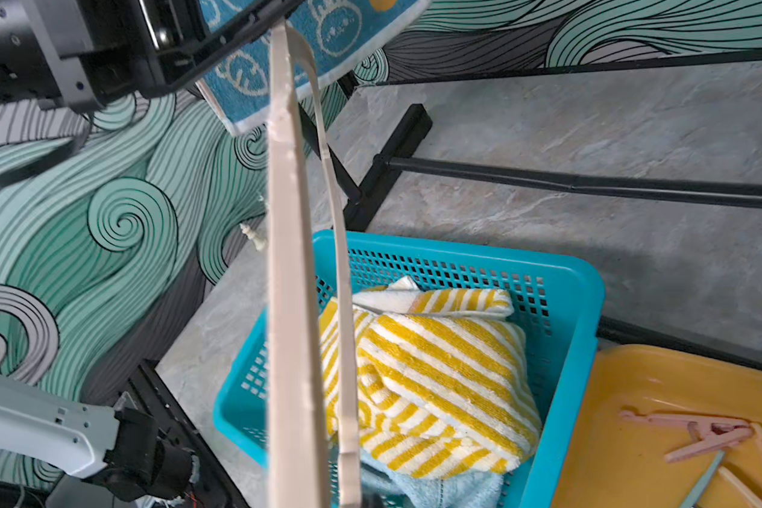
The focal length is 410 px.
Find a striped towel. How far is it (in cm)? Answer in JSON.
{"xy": [448, 416], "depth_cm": 31.1}
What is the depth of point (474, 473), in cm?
35.0
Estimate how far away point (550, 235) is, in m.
0.477
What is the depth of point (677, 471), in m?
0.312
